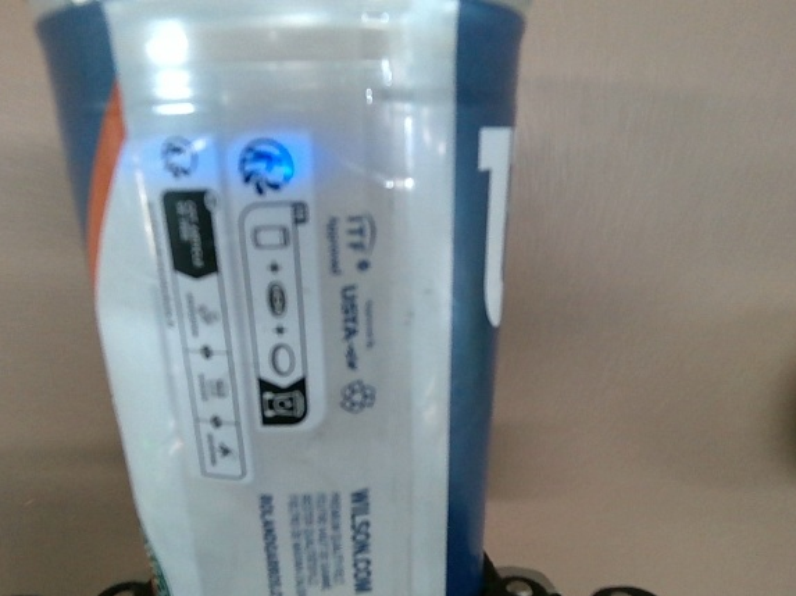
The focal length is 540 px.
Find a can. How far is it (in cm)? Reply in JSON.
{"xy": [291, 166], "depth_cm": 7.0}
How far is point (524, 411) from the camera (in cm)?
18.4
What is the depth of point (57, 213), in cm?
17.1
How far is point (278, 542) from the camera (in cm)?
8.6
